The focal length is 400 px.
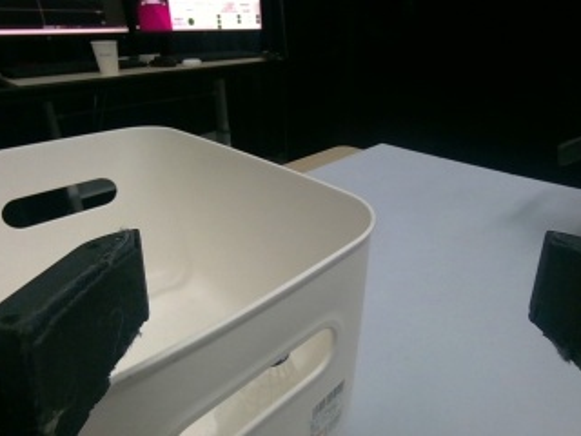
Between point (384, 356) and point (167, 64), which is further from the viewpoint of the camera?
point (167, 64)

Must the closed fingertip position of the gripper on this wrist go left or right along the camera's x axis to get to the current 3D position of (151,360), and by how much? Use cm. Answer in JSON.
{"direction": "left", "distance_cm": 5.2}

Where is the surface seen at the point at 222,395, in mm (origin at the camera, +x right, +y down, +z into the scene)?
(-24, 62, 138)

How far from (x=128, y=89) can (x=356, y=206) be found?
1.066 metres

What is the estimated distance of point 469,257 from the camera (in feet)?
1.398

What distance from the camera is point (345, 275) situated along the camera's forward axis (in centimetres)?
16.6

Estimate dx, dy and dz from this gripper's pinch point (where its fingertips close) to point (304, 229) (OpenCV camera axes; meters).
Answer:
(-0.005, 0.000, 0.132)

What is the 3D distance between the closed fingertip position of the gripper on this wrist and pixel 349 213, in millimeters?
97

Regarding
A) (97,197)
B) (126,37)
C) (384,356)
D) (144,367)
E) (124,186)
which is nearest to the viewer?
(144,367)

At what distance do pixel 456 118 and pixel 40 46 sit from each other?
1347mm

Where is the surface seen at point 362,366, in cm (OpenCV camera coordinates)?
(5.4, 11.2, 29.6)

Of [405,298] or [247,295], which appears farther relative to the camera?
[405,298]

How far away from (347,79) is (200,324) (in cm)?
121.8

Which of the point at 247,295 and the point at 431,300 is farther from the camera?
the point at 431,300

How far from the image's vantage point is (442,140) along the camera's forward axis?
1.066 metres

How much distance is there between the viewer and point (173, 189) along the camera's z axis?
0.357 metres

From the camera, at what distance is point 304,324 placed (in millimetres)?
157

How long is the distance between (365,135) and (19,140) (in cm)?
122.8

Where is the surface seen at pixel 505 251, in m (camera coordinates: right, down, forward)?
(0.242, 0.038, 0.433)

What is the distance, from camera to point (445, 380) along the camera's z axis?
0.280 metres

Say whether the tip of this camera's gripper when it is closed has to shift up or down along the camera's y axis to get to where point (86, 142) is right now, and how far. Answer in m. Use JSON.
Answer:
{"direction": "up", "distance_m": 0.067}

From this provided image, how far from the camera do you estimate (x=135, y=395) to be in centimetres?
11.1

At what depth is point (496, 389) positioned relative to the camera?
27.1 centimetres

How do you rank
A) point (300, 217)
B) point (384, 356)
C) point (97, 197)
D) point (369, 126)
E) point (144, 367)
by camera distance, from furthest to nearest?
point (97, 197), point (369, 126), point (384, 356), point (300, 217), point (144, 367)

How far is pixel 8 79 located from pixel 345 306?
137.4cm

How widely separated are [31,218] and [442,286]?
1.607 metres

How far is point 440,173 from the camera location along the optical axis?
2.126 ft
